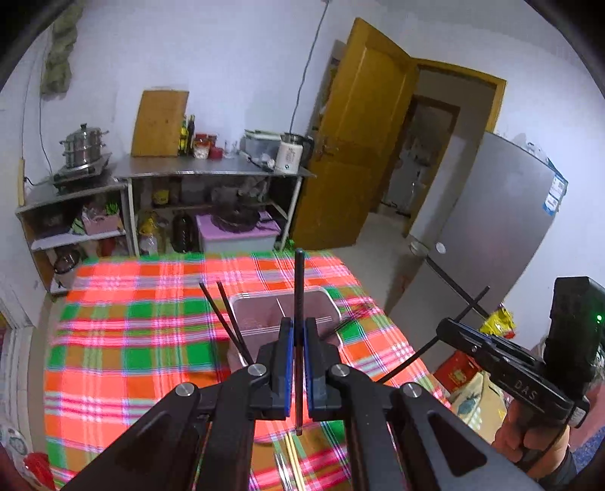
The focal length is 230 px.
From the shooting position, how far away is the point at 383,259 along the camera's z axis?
2322 millimetres

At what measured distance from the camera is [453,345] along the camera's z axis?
0.499 feet

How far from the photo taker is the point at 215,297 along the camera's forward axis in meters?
0.462

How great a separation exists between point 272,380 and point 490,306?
3.975ft

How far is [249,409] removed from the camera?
0.210 feet

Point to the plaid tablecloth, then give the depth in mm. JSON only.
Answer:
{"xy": [132, 340], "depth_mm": 317}

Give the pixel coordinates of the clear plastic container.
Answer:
[321,298]

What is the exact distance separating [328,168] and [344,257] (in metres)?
0.882

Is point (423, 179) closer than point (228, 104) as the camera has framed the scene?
No

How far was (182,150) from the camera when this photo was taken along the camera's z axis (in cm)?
123.0

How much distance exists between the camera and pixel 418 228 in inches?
112.27

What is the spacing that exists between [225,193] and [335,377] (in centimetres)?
160.9

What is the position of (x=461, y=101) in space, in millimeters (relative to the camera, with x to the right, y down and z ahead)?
(1991, -2016, 1790)

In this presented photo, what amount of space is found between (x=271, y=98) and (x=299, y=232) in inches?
41.95

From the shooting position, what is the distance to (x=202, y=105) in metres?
1.151

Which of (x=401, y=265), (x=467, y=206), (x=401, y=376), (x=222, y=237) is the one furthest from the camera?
(x=401, y=265)

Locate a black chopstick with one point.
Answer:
[300, 302]

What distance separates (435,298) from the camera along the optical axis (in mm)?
1101

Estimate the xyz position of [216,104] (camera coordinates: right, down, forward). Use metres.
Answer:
(-0.550, -1.056, 1.191)

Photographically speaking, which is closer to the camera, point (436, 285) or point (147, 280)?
point (147, 280)
